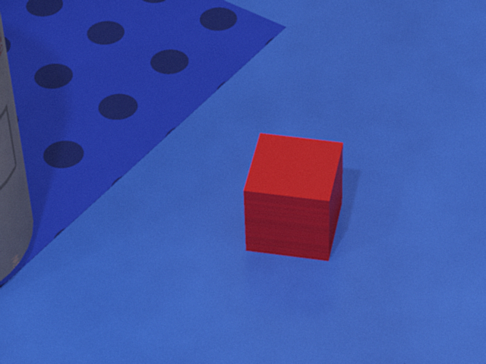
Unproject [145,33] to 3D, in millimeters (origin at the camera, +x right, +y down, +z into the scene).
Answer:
(-41, -63, 745)

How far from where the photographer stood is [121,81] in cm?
72.3

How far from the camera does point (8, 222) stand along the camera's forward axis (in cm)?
62.5

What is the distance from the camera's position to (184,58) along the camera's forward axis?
733 millimetres

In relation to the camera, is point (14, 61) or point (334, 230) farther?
point (14, 61)

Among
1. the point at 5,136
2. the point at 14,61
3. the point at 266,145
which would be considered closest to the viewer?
the point at 5,136

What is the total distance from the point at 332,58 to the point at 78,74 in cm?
10.6

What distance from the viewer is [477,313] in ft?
2.054

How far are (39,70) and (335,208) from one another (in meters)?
0.155

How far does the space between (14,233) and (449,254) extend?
15.9 centimetres

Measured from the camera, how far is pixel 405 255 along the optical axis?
648 mm

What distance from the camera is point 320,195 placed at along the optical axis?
2.058ft

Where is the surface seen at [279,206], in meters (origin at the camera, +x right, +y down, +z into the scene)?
(0.013, 0.009, 0.632)

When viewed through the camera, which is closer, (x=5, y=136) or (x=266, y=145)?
(x=5, y=136)

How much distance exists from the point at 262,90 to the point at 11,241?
0.453ft

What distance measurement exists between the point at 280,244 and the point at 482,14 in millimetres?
166

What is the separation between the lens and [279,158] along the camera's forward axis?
0.642 metres

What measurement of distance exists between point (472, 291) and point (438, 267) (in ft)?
0.055

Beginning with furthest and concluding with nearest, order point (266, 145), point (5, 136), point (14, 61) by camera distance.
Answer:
point (14, 61) > point (266, 145) > point (5, 136)

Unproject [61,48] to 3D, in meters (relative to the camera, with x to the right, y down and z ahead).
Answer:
(-0.076, -0.056, 0.740)

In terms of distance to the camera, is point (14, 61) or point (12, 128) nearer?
point (12, 128)

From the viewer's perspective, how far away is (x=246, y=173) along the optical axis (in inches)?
26.85

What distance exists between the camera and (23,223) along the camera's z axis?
63.8 cm
